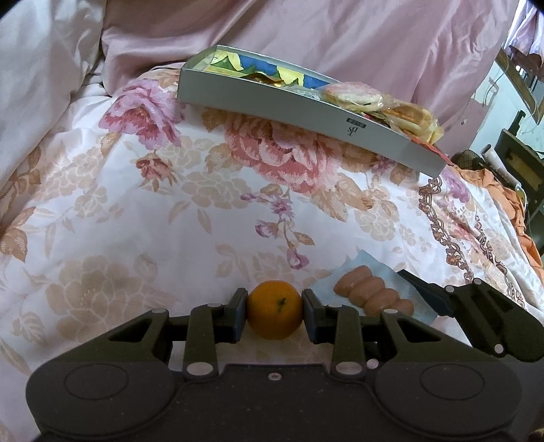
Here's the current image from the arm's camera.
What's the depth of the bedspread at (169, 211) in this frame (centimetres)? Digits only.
19.6

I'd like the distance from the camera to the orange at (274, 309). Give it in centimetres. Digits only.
12.9

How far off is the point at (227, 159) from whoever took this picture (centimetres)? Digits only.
26.6

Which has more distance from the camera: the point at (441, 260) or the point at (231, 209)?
point at (441, 260)

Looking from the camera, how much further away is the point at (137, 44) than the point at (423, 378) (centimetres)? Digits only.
20.8

